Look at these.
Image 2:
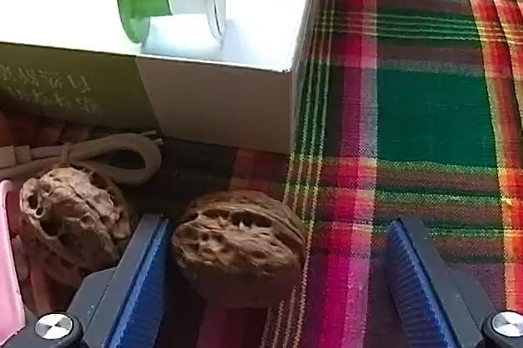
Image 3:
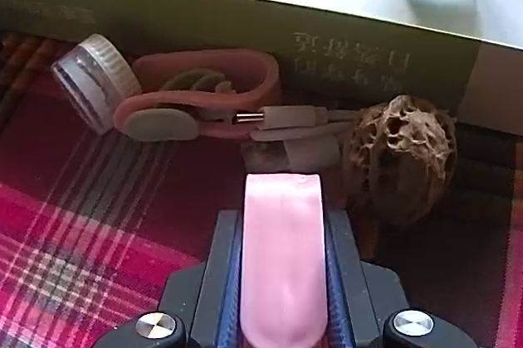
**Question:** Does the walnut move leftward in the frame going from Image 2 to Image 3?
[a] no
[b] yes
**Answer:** a

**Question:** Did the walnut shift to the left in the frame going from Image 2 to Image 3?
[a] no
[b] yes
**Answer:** a

